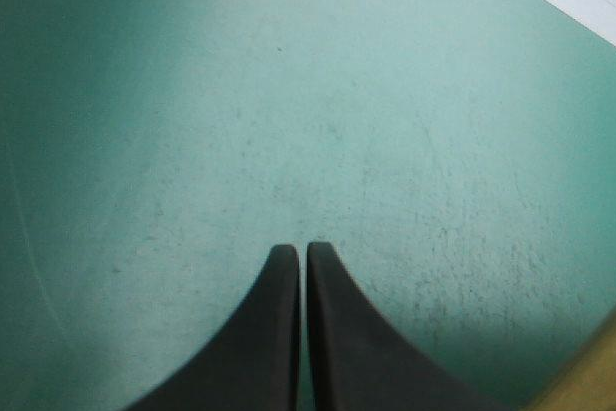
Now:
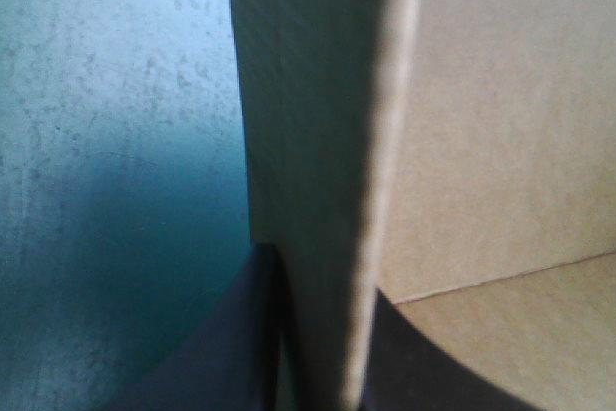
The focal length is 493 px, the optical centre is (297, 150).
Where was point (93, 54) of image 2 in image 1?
[482, 261]
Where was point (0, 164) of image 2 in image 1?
[440, 335]
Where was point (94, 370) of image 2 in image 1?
out of view
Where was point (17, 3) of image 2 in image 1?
[445, 222]
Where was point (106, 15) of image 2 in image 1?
[486, 234]
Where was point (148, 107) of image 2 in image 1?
[510, 304]
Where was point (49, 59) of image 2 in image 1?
[461, 262]
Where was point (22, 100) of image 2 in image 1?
[450, 289]
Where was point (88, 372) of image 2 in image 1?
out of view
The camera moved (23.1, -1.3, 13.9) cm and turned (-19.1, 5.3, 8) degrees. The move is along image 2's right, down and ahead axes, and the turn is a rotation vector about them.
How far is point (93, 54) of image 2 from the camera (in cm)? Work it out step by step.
In image 1: (482, 261)
Lens distortion: small
Corrected for the turn = (482, 261) rotated by (19.1, -5.3, -8) degrees = (431, 72)
Shift in x = 431 − 93 = 338 px
Pixels from centre = 431 − 297 = 134 px
Depth = (focal length × move right − pixels from centre × move ahead) ÷ shift = (493 × 23.1 − 134 × 13.9) ÷ 338 = (11388.3 − 1862.6) ÷ 338 = 9525.7 ÷ 338 = 28.2 cm
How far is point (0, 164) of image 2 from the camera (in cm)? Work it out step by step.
In image 1: (440, 335)
Lens distortion: small
Corrected for the turn = (440, 335) rotated by (19.1, -5.3, -8) degrees = (396, 144)
Shift in x = 396 − 0 = 396 px
Pixels from centre = 396 − 297 = 99 px
Depth = (focal length × move right − pixels from centre × move ahead) ÷ shift = (493 × 23.1 − 99 × 13.9) ÷ 396 = (11388.3 − 1376.1) ÷ 396 = 10012.2 ÷ 396 = 25.3 cm
